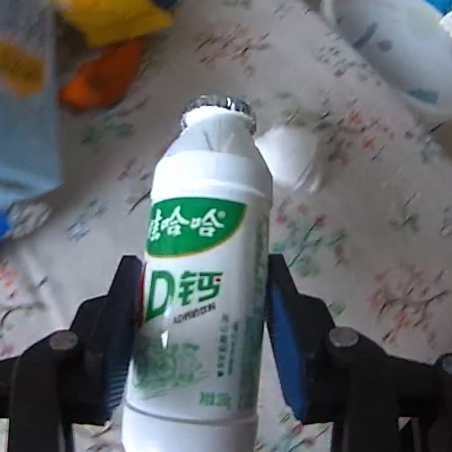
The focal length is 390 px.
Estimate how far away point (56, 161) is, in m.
0.14
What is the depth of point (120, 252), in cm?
18.0
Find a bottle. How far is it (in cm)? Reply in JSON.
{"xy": [188, 428], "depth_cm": 7.8}
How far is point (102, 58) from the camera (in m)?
0.21
